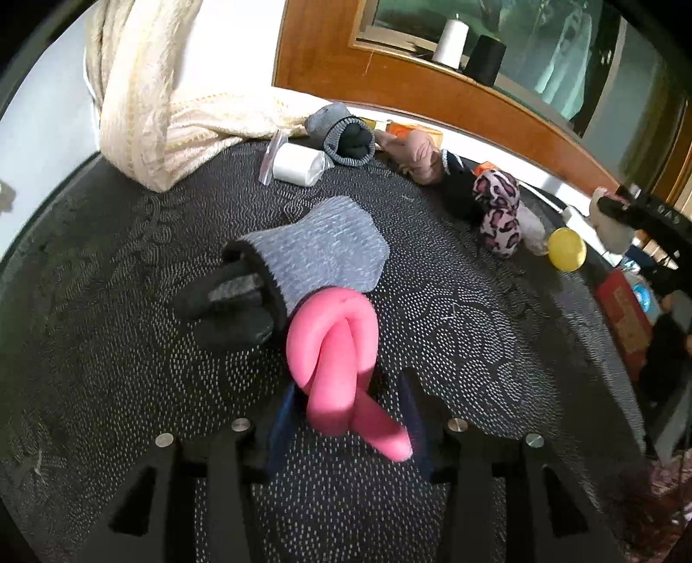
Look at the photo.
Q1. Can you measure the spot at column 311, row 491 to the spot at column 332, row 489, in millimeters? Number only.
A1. 10

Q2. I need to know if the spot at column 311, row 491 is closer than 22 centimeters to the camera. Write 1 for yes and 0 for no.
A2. 1

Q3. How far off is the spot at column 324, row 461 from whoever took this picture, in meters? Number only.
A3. 0.106

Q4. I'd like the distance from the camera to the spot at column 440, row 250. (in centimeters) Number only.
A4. 21.5

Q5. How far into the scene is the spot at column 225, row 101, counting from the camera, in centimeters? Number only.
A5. 24.5

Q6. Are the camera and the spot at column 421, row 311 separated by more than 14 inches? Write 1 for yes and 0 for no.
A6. 0

